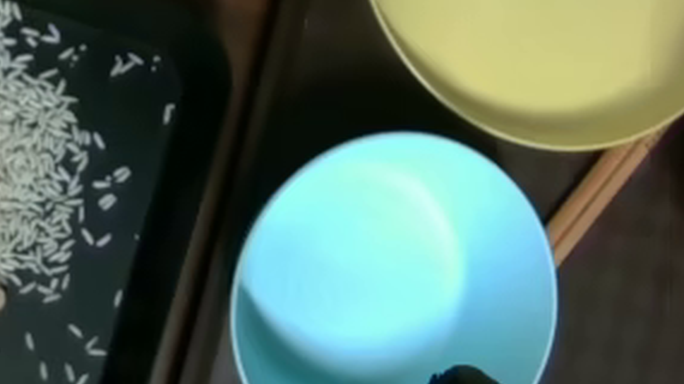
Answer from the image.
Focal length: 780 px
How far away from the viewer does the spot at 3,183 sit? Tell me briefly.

26.8 centimetres, roughly.

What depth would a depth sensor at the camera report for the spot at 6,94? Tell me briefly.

Looks like 26.6 centimetres.

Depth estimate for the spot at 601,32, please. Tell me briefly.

Close to 35.1 centimetres.

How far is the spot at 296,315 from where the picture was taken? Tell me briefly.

Depth: 31.3 centimetres.

